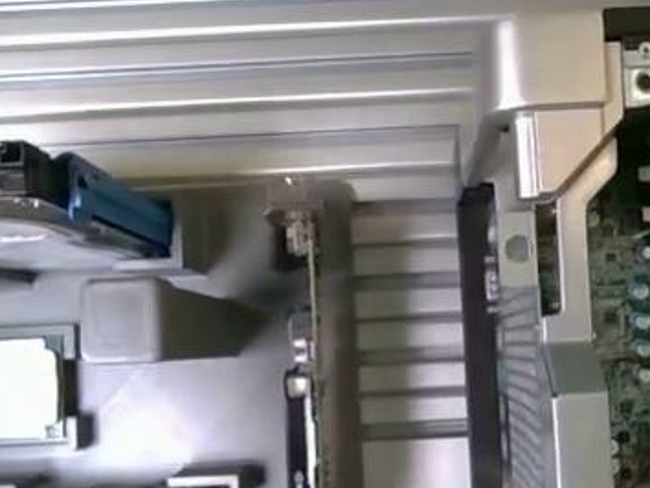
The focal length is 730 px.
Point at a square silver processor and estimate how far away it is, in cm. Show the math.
Position in the image: (22, 386)
Endpoints: (22, 329), (22, 444)
Size in the image = 444 - 329 = 115 px
True size: about 5.9 cm
Distance = focal length * true size / size in the image = 730 * 5.9 / 115 = 37.5 cm
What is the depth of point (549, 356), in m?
0.230
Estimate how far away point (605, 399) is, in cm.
21.7
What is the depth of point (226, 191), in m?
0.388
